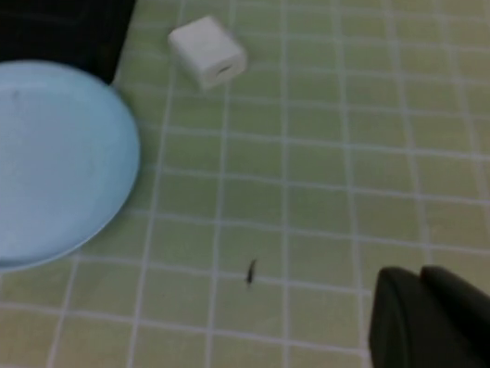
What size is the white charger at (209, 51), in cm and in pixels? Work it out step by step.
Physical size ≈ 6.2 cm
Opposite edges: (189, 23), (229, 80)
Size in the image = √((229 - 189)² + (80 - 23)²) = 70 px
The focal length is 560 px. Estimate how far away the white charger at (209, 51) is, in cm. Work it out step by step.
Depth = focal length × physical size / size in the image = 560 × 6.2 / 70 = 49.6 cm
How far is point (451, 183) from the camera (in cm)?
43.7
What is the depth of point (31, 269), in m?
0.393
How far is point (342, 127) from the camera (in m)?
0.469
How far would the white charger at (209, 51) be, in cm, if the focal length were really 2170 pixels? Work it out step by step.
Depth = focal length × physical size / size in the image = 2170 × 6.2 / 70 = 192.2 cm
